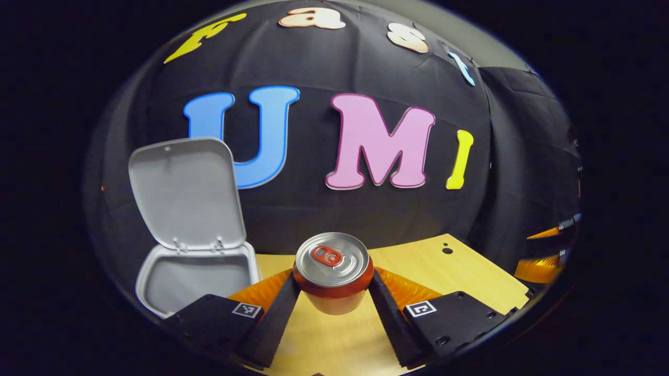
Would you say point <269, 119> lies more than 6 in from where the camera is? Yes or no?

yes

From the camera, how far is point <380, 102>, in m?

roughly 0.40 m

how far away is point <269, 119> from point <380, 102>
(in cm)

roughly 31 cm

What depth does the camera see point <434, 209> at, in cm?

roughly 64 cm

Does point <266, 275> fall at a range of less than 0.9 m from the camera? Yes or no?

yes

